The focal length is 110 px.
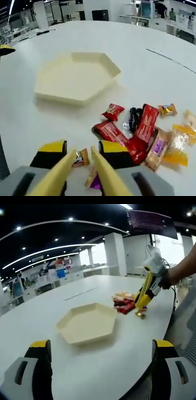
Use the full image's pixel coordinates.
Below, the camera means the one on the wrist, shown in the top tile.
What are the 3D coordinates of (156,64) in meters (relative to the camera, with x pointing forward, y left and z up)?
(0.333, -0.205, 0.112)

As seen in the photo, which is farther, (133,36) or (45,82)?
(133,36)

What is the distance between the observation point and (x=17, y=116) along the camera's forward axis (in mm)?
203

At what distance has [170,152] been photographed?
127 millimetres

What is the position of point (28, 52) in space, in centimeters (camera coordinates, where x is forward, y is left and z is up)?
(50.8, 39.0, 25.7)

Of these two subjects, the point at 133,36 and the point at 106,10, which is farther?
the point at 106,10

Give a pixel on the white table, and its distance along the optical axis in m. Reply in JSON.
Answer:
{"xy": [138, 70], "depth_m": 0.306}

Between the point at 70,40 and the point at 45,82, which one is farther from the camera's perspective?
the point at 70,40

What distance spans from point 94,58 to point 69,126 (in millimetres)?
226

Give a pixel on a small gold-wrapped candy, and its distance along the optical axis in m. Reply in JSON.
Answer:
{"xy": [81, 157], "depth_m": 0.147}

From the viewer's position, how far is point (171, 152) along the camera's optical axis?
12.7cm

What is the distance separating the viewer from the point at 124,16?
2.045 meters

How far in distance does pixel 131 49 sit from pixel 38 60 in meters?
0.405

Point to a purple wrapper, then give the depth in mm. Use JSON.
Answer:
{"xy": [95, 181], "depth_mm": 113}

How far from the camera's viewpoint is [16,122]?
191 mm

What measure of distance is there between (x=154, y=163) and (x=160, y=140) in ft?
0.118

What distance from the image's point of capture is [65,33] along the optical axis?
0.742 meters

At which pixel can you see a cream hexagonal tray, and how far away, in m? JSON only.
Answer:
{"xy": [75, 78], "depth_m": 0.284}

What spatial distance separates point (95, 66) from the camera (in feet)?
1.045

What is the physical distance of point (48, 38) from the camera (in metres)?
0.695

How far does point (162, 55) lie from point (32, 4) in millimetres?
6839
